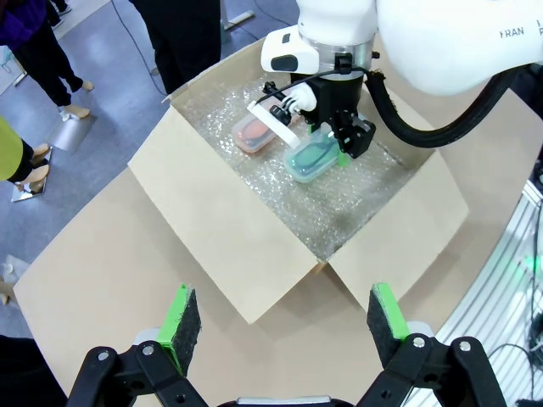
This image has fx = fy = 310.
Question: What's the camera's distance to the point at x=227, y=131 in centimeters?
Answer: From the lens, the point at x=227, y=131 is about 54.2 cm away.

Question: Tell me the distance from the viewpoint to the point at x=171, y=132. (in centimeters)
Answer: From where the picture was taken, the point at x=171, y=132 is about 47.2 cm away.

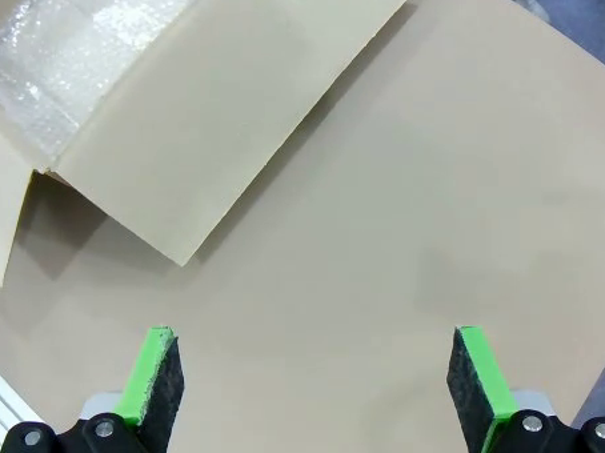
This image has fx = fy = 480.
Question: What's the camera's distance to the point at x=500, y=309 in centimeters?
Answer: From the lens, the point at x=500, y=309 is about 37.8 cm away.

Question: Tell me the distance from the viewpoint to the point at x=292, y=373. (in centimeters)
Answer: From where the picture was taken, the point at x=292, y=373 is about 38.1 cm away.

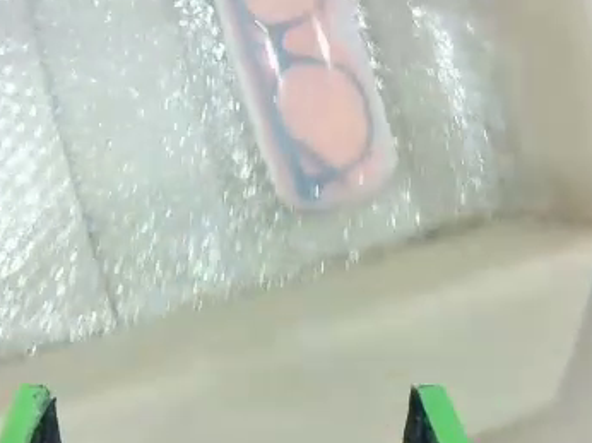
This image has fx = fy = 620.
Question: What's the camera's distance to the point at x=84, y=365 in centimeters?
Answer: From the lens, the point at x=84, y=365 is about 26.0 cm away.

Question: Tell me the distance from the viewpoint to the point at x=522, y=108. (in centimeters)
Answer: From where the picture was taken, the point at x=522, y=108 is about 29.1 cm away.

